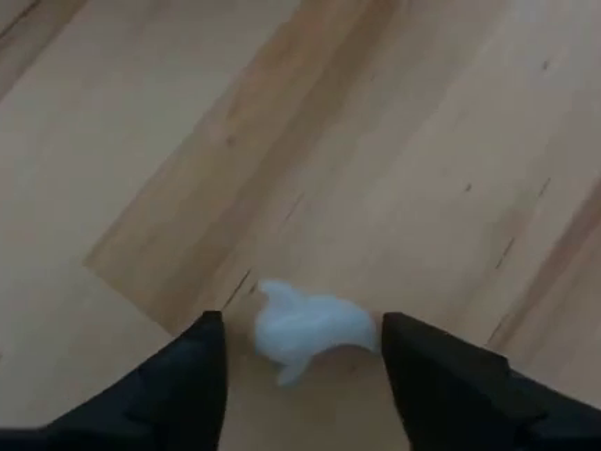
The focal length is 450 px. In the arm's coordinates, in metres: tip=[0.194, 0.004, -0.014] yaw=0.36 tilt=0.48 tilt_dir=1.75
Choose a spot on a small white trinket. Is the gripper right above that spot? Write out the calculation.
Small white trinket: pixel (303, 333)
Going straight down, the gripper lands at: (314, 332)
Gap right in the image ≈ -0.004 m
Gap up in the image ≈ -0.001 m
Image right, in the arm's axes = (cos(yaw), sin(yaw)) = (cos(0.36), sin(0.36)) = (0.936, 0.352)
Image up, in the arm's axes = (-sin(yaw), cos(yaw)) = (-0.352, 0.936)
Move = gap right × image right + gap up × image up = -0.004 × (0.936, 0.352) + (-0.001) × (-0.352, 0.936) = (-0.003, -0.002) m
Target = tip + move = (0.194, 0.004) + (-0.003, -0.002) = (0.191, 0.002) m
Distance to move = √((-0.003)² + (-0.002)²) = 0.004 m
Lined up (within 0.02 m)? 0.004 < 0.02, so yes
